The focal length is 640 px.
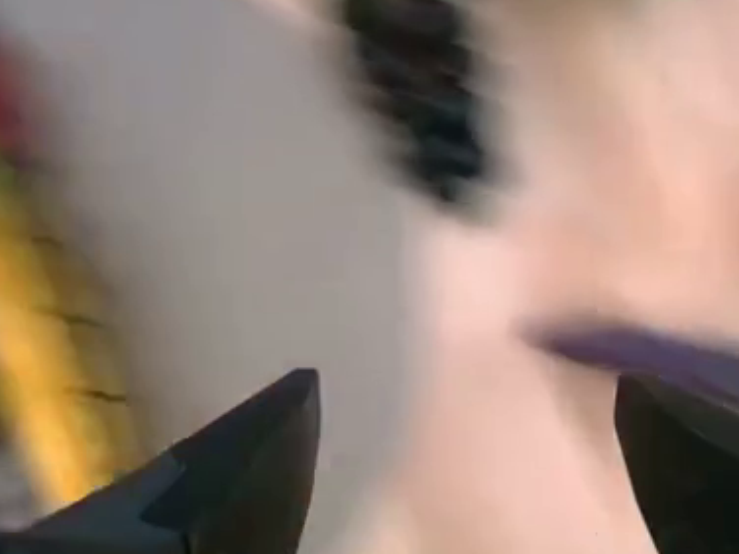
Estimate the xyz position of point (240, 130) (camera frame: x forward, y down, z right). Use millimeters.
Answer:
(290, -66, -58)

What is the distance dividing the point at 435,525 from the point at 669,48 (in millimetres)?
247

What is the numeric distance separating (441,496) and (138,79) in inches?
9.02

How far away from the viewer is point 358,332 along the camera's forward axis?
0.264 metres

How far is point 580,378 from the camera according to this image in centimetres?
25.7

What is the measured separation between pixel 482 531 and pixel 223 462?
0.650 feet

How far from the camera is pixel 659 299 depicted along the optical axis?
0.869 feet

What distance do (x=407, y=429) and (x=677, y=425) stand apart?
17.8cm

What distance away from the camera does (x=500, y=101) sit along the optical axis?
11.48 inches

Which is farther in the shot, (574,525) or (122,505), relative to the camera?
(574,525)

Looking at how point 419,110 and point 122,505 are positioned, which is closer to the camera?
point 122,505

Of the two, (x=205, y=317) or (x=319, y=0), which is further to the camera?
(x=319, y=0)

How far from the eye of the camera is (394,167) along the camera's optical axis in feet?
0.931

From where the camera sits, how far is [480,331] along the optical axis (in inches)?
10.37

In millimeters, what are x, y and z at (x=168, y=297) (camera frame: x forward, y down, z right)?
(271, 9, -84)

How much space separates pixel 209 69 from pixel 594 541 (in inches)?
10.40

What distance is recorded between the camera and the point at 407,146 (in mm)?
286

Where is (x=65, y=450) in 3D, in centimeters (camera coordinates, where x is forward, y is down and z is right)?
(22.2, 6.0, -10.4)

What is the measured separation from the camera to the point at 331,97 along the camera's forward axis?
294mm

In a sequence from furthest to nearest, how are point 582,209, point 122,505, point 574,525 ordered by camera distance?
point 582,209 → point 574,525 → point 122,505

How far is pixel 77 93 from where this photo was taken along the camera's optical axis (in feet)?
0.978

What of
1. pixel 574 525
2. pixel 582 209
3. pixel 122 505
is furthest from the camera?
pixel 582 209

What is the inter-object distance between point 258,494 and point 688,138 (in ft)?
0.914
